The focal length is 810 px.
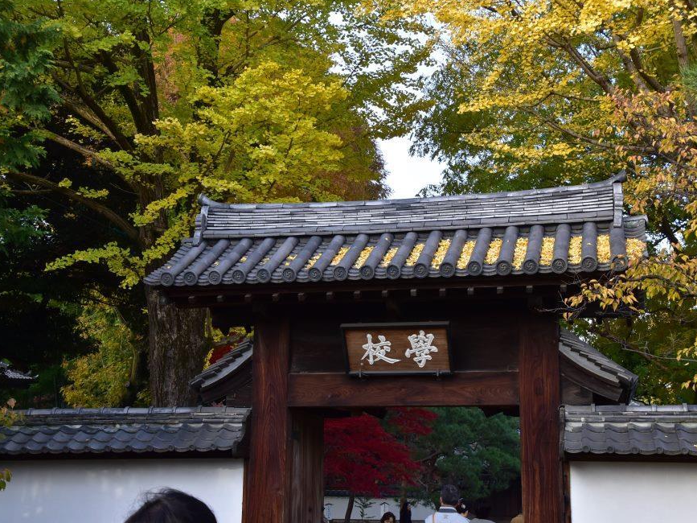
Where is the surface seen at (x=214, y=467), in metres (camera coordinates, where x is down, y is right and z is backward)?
(2.44, -1.59, -9.59)

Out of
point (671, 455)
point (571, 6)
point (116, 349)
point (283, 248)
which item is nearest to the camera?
point (671, 455)

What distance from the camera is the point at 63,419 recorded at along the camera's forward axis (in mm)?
9954

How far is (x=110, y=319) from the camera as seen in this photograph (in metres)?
26.3

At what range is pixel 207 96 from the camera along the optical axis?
543 inches

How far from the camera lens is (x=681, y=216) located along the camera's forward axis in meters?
18.2

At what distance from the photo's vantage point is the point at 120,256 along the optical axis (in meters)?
15.0

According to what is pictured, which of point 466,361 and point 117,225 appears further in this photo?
point 117,225

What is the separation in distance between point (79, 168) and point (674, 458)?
1484cm

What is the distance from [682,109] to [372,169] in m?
10.4

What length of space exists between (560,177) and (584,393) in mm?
11090

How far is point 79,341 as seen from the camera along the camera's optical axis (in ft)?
69.8

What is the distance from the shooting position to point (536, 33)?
45.0 ft

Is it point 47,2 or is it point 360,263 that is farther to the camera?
point 47,2

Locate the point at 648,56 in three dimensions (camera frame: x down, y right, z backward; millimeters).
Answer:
(-4550, 6668, -17922)

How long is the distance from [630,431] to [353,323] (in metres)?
3.24

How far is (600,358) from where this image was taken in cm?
906

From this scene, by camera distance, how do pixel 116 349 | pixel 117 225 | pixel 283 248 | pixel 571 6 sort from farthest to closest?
1. pixel 116 349
2. pixel 117 225
3. pixel 571 6
4. pixel 283 248

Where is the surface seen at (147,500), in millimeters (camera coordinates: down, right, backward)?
(726, -610, -2466)

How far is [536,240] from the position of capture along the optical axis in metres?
9.24

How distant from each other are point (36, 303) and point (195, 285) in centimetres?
1193

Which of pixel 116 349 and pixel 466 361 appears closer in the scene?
pixel 466 361

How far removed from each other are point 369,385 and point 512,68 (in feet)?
44.6
